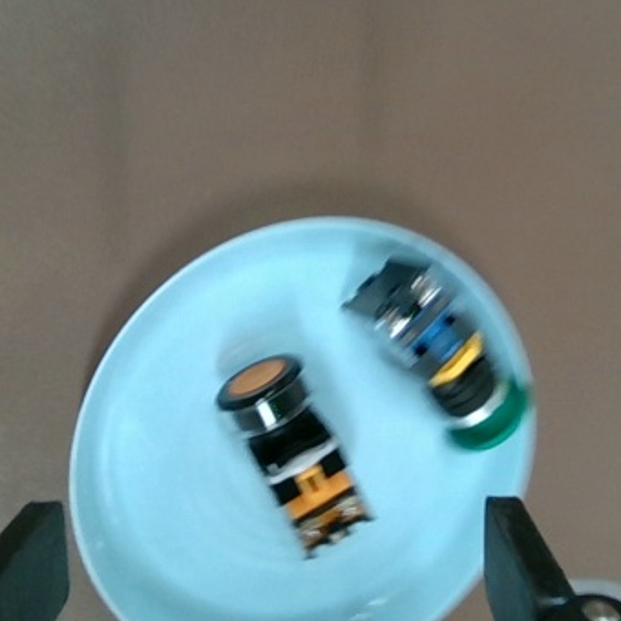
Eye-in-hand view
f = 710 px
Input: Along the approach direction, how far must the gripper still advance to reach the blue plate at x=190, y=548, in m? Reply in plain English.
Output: The fingertips would draw even with the blue plate at x=190, y=548 after a forward move of 0.109 meters.
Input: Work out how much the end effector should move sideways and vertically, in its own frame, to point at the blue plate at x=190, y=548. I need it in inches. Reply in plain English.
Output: To center the blue plate at x=190, y=548 on the tool axis, the gripper moves 1.7 inches to the left and 2.7 inches down.
